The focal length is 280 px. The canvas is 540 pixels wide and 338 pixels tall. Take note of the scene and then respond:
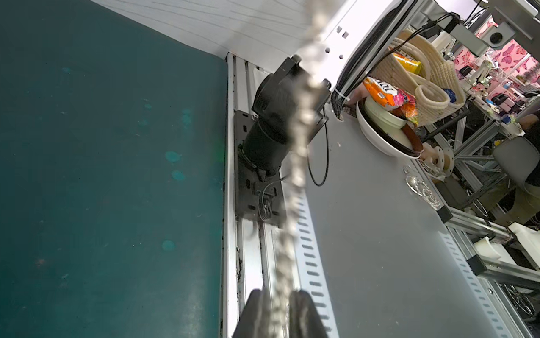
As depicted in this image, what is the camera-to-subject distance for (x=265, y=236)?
352mm

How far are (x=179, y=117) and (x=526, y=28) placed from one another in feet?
2.132

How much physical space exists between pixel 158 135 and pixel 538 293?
87.2 centimetres

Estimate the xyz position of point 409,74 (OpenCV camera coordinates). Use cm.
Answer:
(34.1, -21.7, 66.7)

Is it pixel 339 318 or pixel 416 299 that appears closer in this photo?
pixel 339 318

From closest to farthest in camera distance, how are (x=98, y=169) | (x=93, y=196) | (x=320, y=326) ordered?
(x=320, y=326)
(x=93, y=196)
(x=98, y=169)

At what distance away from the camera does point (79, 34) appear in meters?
0.417

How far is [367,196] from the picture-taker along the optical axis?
52.8cm

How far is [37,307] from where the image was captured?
21.3 centimetres

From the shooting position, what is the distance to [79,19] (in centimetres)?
44.0

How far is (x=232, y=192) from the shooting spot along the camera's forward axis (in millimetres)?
370

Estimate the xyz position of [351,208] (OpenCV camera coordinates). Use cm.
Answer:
(13.7, 5.9, 47.8)

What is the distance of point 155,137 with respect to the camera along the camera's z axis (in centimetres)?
36.5

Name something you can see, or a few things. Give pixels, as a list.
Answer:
- chain [302,118]

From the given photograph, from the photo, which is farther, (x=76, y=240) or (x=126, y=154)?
(x=126, y=154)

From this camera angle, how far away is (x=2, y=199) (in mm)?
242

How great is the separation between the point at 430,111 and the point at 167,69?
0.558 meters

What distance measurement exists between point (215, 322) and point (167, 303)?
4.5 cm
